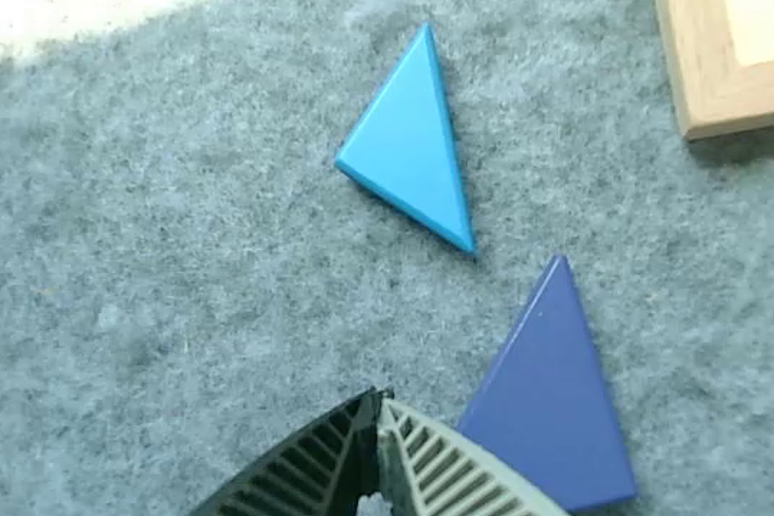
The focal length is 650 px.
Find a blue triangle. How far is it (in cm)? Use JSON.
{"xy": [397, 150], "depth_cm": 12.8}
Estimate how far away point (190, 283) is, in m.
0.145
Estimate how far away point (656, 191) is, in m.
0.127
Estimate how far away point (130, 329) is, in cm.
14.8
